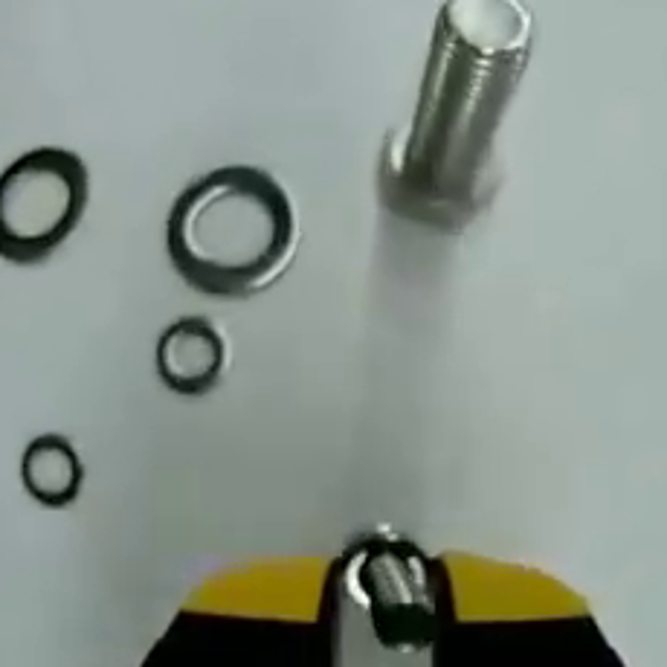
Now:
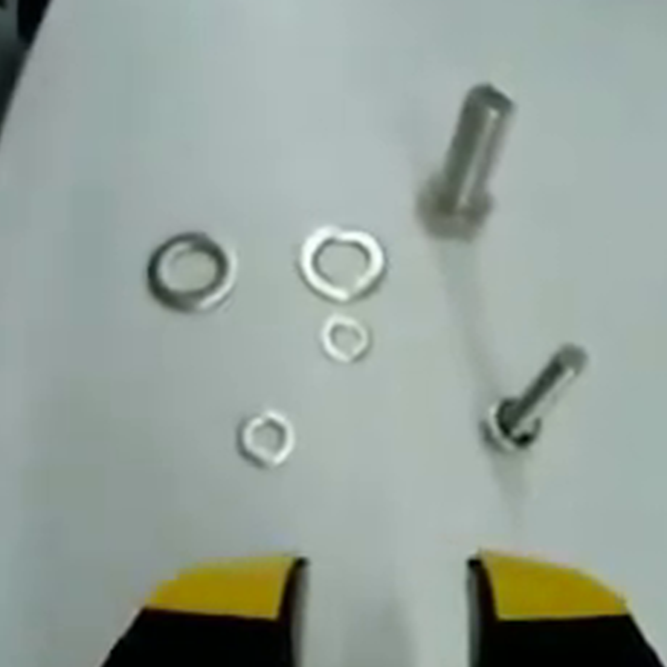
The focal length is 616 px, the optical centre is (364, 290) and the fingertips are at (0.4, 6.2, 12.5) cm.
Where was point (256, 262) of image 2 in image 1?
[121, 205]
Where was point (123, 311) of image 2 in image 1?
out of view
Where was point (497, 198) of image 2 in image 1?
[505, 177]
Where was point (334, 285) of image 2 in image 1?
[215, 256]
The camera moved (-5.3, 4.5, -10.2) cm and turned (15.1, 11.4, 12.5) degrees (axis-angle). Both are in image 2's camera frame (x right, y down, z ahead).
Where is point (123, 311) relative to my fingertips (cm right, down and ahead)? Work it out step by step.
Match in image 1: out of view, so can't triangulate
Estimated depth ≈ 22.2 cm
Right of the camera ≈ -9.2 cm
Down from the camera ≈ 0.8 cm
Offset = (right, down, depth) - fingertips = (-9.2, 0.8, 22.2) - (0.4, 6.2, 12.5) = (-9.6, -5.4, 9.7) cm
Would closing now pinch that exact spot? no
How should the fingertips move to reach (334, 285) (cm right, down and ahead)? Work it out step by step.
Match in image 1: (215, 256)
Lens distortion: small
Corrected for the turn = (215, 256) rotated by (-15.1, -11.4, -12.5) degrees = (85, 475)
Parallax in x = 85 - 334 = -249 px
Pixels from centre = 85 - 364 = -279 px
Depth = (focal length * move right - pixels from centre * move ahead) / parallax = (616 * (-5.3) - (-279) * (-10.2)) / (-249) = (-3264.8 - 2845.8) / (-249) = -6110.6 / (-249) = 24.5 cm
Right of the camera = (x - centre x) * depth / focal length = (334 - 364) * 24.5 / 616 = -1.2 cm
Down from the camera = (y - centre y) * depth / focal length = (285 - 290) * 24.5 / 616 = -0.2 cm
Offset = (right, down, depth) - fingertips = (-1.2, -0.2, 24.5) - (0.4, 6.2, 12.5) = (-1.6, -6.4, 12.0) cm
Would closing now pinch that exact spot? no
